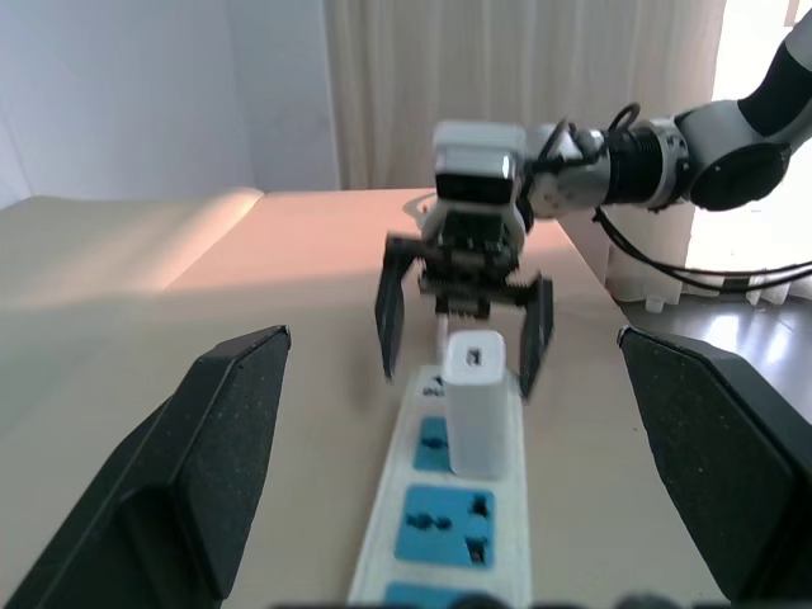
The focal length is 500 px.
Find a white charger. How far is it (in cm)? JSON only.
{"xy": [475, 381], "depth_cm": 18.9}
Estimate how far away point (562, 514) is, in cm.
22.9
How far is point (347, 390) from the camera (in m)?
0.315
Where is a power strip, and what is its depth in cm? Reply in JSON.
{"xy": [385, 577], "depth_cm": 17.1}
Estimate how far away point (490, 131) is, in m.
0.258
